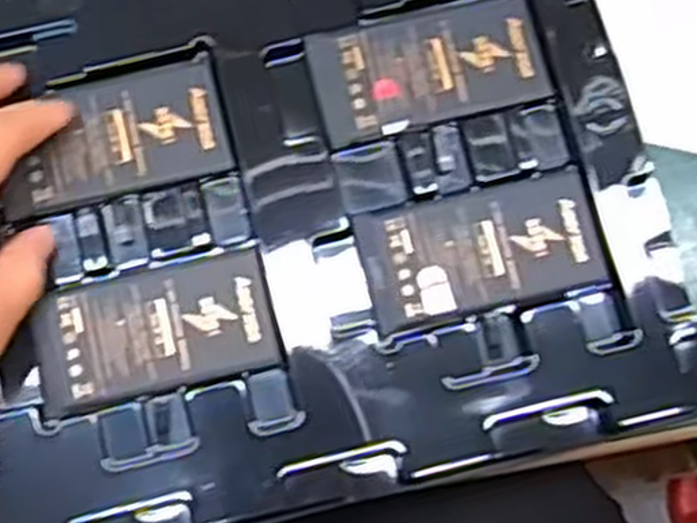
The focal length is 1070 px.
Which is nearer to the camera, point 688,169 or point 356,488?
point 356,488

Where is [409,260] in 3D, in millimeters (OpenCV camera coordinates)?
(21, 0, 397)

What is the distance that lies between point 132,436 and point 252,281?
7.0 cm

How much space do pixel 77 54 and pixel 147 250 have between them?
7.8cm

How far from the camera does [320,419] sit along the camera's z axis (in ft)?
1.254

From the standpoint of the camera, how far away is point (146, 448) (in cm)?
37.6

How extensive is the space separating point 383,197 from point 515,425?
9.4cm

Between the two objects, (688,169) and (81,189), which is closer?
(81,189)

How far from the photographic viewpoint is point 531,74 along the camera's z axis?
1.354 feet

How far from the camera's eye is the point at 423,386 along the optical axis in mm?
388

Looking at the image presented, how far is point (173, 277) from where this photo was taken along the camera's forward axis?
1.267 feet

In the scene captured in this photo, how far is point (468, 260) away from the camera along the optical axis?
0.399m

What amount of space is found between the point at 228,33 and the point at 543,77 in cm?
12.0

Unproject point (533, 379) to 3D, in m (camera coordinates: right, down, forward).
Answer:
(0.064, 0.041, 0.388)

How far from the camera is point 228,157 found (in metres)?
0.396

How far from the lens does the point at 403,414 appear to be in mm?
386

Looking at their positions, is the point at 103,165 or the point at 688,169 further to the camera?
the point at 688,169

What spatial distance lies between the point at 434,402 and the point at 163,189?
125 mm

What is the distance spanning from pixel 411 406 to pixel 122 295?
0.111 metres

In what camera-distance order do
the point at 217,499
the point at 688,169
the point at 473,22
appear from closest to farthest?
the point at 217,499
the point at 473,22
the point at 688,169

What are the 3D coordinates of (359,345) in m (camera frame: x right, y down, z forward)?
(0.003, 0.030, 0.387)

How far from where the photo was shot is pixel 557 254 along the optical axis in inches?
15.88

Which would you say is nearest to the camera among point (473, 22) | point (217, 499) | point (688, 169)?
point (217, 499)
